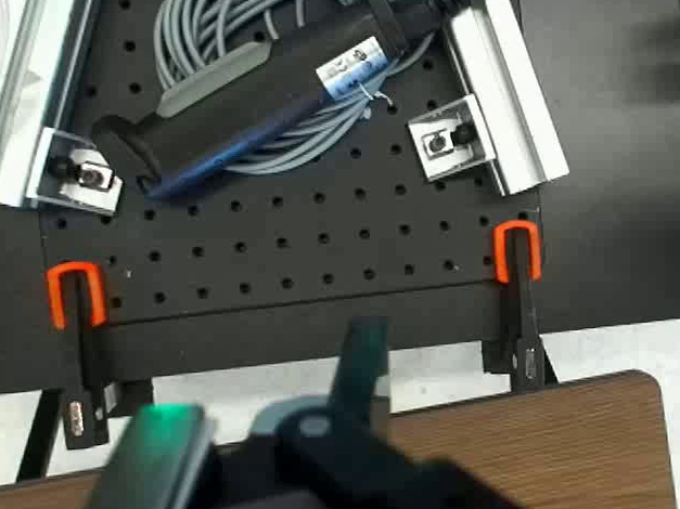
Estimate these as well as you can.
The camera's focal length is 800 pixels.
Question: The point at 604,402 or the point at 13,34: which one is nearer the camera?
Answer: Going with the point at 13,34.

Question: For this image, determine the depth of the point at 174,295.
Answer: 51.0 centimeters or so.

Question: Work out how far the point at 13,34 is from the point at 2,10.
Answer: Just about 1.5 centimeters.

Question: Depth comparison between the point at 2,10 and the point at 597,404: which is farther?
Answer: The point at 597,404 is further away.

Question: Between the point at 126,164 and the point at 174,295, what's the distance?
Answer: About 9.2 centimeters apart.

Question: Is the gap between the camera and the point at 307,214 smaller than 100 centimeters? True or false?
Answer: true

